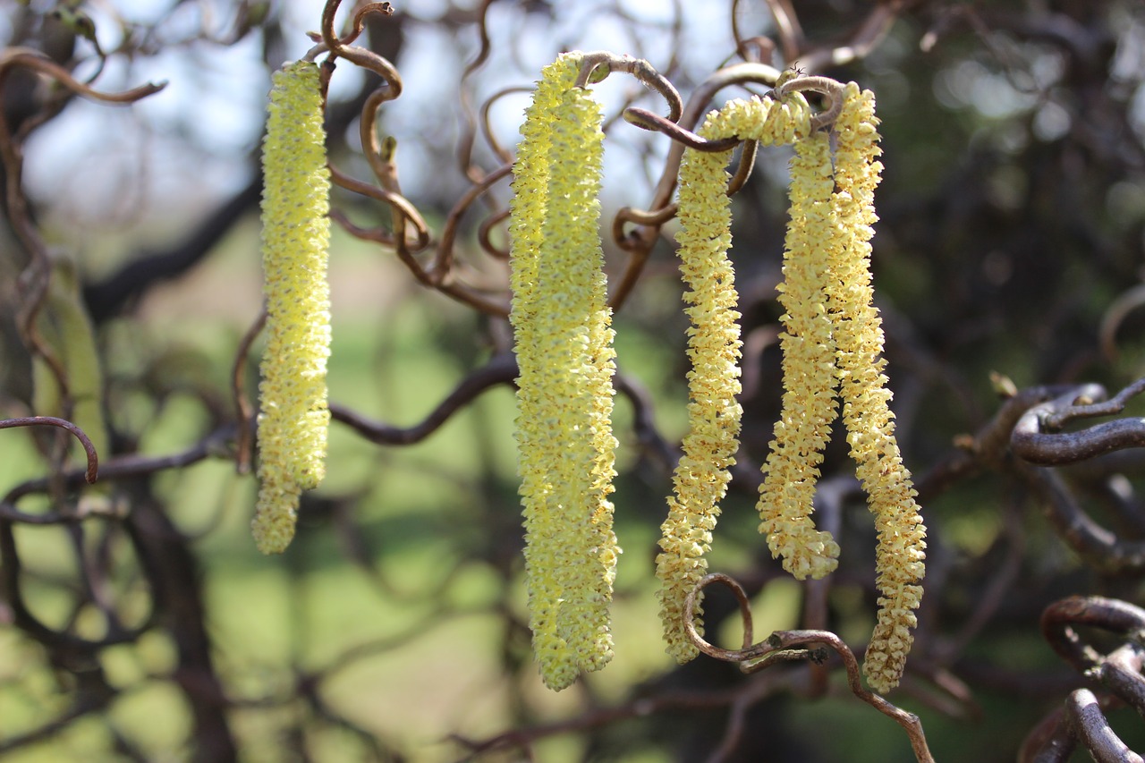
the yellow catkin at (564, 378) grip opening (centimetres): 0.9
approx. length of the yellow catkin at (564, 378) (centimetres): 6.0
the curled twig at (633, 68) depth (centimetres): 14.9
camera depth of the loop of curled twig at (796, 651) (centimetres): 15.2
